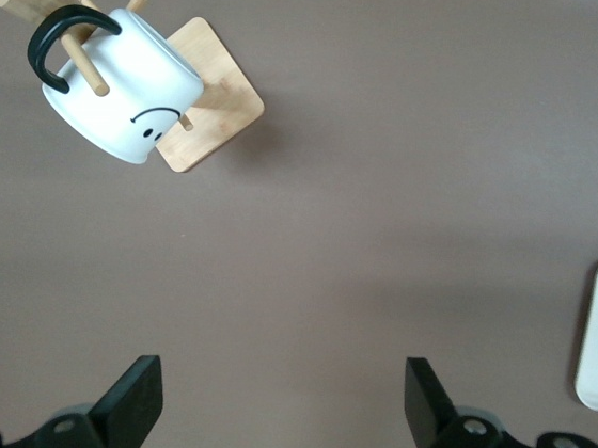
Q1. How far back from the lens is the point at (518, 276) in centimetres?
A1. 57.3

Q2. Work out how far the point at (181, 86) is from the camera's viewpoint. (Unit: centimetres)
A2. 32.2

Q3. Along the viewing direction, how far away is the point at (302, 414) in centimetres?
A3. 61.8

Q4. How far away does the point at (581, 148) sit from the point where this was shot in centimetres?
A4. 55.0

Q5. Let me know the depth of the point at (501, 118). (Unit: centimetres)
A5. 55.6

